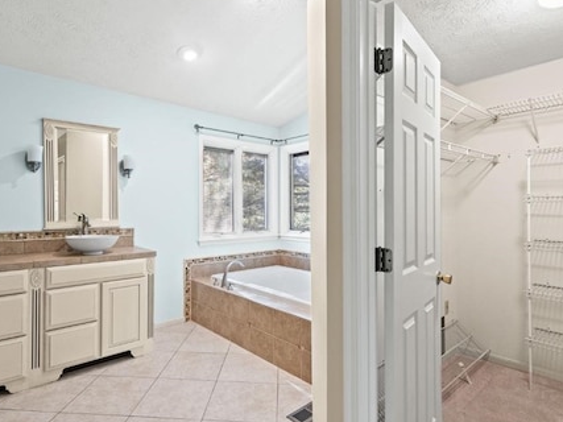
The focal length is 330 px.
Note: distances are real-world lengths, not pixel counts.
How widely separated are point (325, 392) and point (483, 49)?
8.27 feet

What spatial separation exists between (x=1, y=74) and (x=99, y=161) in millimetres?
952

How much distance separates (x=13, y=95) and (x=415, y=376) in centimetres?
334

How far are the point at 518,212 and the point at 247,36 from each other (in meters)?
2.57

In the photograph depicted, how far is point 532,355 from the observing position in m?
2.71

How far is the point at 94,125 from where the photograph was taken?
287 centimetres

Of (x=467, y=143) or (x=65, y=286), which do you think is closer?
(x=65, y=286)

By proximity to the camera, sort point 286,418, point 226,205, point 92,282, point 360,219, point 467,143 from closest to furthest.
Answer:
point 360,219, point 286,418, point 92,282, point 467,143, point 226,205

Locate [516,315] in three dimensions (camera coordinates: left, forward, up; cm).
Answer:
(-186, 281, -84)

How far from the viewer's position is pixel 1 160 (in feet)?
7.94

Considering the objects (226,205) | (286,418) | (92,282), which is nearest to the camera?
(286,418)

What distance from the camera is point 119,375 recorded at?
7.86ft

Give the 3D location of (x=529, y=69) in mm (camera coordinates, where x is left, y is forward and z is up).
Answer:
(-1885, 2688, 1093)

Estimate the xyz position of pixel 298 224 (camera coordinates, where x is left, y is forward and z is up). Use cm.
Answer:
(-20, 434, -18)

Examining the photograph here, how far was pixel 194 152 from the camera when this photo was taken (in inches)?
140

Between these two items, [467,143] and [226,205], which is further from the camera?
[226,205]

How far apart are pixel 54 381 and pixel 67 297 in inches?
24.0

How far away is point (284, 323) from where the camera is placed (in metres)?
2.53

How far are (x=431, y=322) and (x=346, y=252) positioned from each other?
765 mm

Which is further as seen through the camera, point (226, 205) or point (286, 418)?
point (226, 205)

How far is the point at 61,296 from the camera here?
2.26 metres

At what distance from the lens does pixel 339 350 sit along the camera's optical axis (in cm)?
127

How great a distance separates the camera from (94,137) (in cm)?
289
